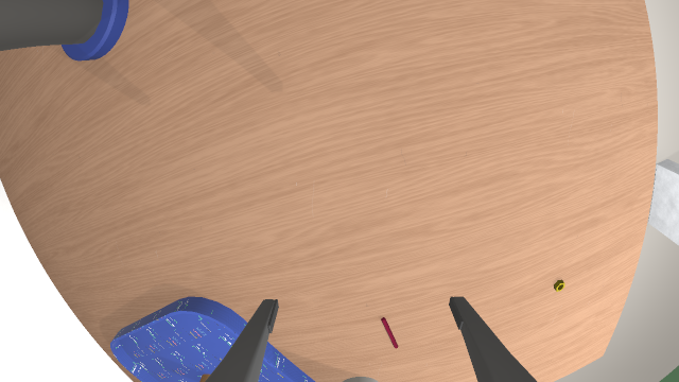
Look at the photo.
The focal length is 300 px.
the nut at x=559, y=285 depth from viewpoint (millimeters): 291
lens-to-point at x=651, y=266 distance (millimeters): 1149
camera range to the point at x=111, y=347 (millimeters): 333
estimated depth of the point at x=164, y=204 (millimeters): 263
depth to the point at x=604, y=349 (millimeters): 358
